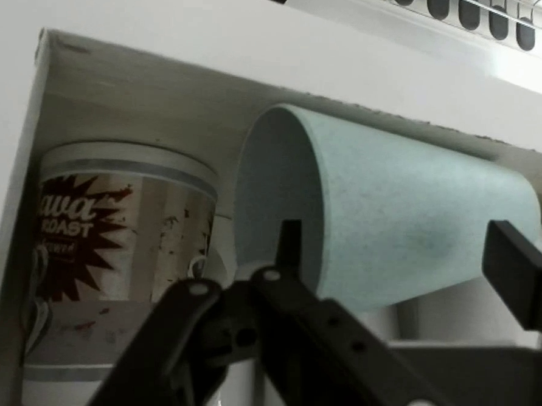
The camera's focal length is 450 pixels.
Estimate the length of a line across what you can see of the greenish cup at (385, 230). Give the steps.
Physical size ≈ 7.3 cm
Edges: (362, 312), (411, 138)
Size in pixels = √((411 - 362)² + (312 - 138)²) = 181 px
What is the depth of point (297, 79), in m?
0.167
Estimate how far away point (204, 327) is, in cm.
10.4
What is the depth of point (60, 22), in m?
0.134
